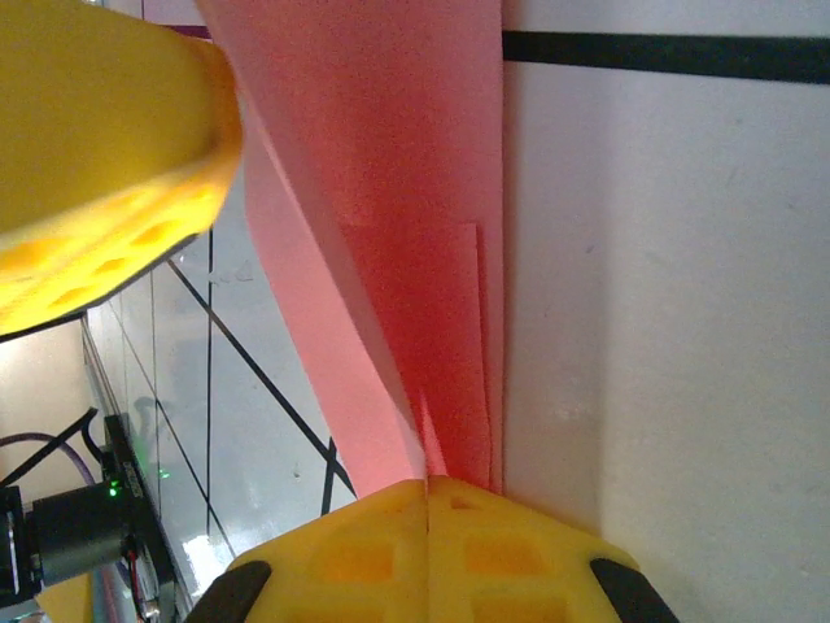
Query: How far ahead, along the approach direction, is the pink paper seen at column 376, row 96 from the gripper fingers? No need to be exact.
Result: approx. 0.02m
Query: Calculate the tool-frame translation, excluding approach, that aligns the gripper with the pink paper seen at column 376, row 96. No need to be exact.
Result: left: 0.01m; up: 0.07m
